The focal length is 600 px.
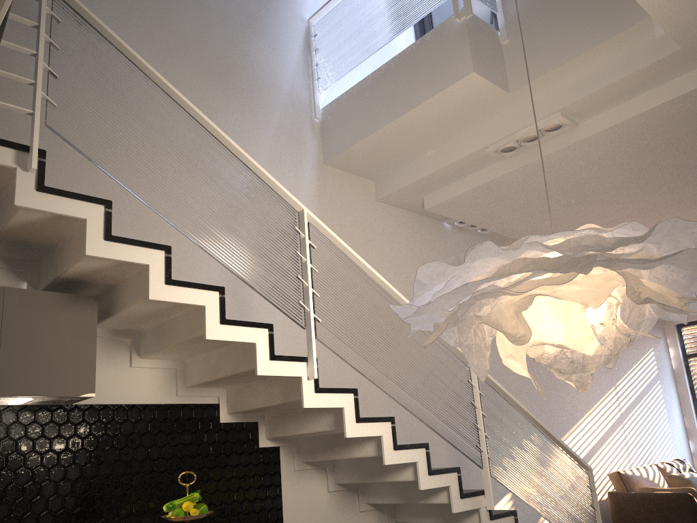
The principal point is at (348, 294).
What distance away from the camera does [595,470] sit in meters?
7.03

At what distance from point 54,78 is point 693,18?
134 inches

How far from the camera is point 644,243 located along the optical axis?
188cm

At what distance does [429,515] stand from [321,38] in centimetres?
406

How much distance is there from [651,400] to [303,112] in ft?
21.6

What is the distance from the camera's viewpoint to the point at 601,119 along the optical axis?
433cm

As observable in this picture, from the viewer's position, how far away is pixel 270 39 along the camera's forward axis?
16.7 ft

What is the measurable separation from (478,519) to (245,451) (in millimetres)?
1660

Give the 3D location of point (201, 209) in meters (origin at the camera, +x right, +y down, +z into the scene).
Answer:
(-0.75, -0.43, 3.07)

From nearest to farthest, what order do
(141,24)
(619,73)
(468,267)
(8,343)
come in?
(468,267) < (8,343) < (619,73) < (141,24)

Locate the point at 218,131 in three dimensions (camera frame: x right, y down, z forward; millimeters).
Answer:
(-702, -881, 3248)

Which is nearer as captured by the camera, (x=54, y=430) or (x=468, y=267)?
(x=468, y=267)

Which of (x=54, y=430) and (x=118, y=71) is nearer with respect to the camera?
(x=118, y=71)

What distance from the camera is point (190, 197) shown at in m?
3.04

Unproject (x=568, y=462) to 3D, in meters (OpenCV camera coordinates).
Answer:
(1.77, 1.35, 4.86)

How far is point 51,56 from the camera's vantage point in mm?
2722

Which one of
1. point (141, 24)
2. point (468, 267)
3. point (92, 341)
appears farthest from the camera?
point (141, 24)

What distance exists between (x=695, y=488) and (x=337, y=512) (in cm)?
505

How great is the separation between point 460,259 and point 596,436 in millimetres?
6382

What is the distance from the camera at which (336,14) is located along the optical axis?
518 cm

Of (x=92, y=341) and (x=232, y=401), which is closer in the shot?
(x=92, y=341)

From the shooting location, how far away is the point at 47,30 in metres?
3.76

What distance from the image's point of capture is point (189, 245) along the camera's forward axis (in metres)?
4.07
